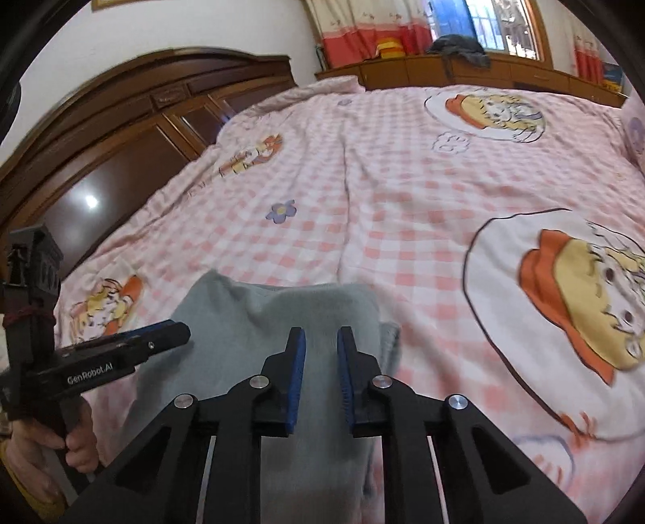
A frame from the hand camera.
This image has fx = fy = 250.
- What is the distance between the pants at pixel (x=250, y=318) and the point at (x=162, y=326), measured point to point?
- Close to 7.5 cm.
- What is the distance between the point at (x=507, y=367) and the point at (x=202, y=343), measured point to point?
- Close to 23.9 cm.
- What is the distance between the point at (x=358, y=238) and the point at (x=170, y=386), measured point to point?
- Close to 24.0 cm.
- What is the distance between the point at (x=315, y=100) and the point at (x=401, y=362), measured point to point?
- Close to 93.0 cm.
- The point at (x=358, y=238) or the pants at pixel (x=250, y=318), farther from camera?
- That's the point at (x=358, y=238).
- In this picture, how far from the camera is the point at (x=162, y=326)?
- Roughly 16.3 cm.
